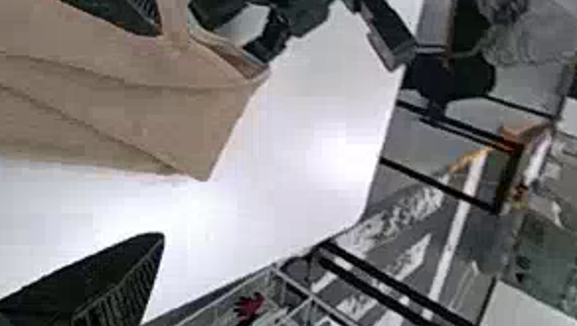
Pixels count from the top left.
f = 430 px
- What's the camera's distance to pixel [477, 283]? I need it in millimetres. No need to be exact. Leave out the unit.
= 8205
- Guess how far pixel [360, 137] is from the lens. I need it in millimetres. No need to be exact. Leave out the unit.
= 860
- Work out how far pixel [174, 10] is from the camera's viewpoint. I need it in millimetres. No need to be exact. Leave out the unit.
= 447
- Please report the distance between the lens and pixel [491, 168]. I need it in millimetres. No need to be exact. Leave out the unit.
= 5692
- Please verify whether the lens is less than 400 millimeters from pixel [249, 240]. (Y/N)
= N.
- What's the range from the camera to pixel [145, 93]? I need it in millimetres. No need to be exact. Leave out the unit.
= 474
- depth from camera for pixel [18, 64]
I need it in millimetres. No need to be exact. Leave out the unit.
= 374
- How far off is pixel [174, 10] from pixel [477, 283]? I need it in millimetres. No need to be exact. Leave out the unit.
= 8998
